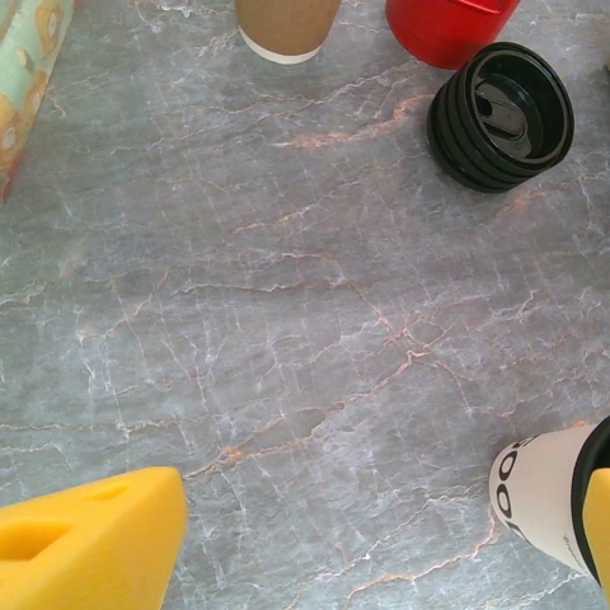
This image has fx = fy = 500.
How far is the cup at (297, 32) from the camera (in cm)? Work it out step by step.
True span ≈ 5.8 cm
Edges: (242, 32), (328, 32)
Span in pixels = 328 − 242 = 86 px
Distance = focal length × true span ÷ span in pixels = 500 × 5.8 ÷ 86 = 33.7 cm
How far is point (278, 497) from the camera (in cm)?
28.3
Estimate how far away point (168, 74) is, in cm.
32.9
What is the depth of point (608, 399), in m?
0.357
